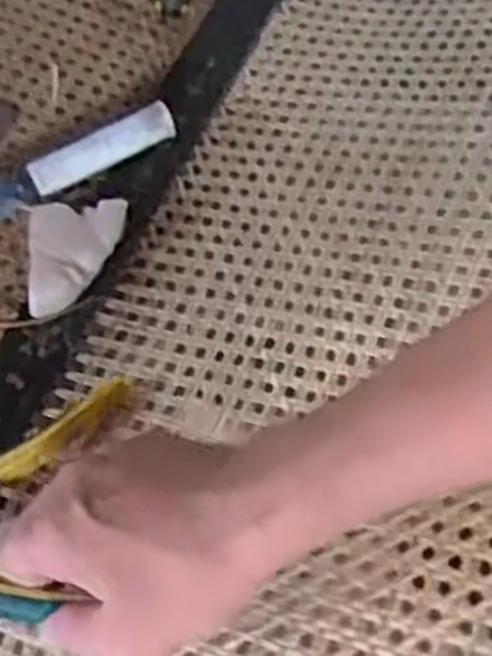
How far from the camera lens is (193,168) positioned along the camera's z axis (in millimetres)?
639

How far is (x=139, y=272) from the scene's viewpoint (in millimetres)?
602

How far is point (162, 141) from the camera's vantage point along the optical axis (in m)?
0.64

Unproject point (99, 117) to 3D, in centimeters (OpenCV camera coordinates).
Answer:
(-9.4, -13.4, 65.1)

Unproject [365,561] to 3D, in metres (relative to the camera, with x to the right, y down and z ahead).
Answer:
(0.051, 0.102, 0.454)

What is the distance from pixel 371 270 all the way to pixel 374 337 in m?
0.05

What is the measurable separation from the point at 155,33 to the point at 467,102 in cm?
21.6

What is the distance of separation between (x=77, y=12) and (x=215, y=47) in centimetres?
9.6

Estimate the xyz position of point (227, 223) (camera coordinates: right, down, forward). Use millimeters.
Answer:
(-12, -62, 607)

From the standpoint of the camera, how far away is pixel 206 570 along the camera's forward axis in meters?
0.39

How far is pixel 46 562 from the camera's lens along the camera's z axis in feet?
1.37

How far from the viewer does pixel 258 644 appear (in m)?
0.45

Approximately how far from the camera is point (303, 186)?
60.4 cm

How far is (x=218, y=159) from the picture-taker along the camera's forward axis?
2.097 ft

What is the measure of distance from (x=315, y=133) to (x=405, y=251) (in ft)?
0.38

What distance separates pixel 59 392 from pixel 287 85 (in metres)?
0.25

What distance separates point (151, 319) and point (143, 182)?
10.3 centimetres

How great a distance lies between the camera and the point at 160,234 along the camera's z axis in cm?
61.5
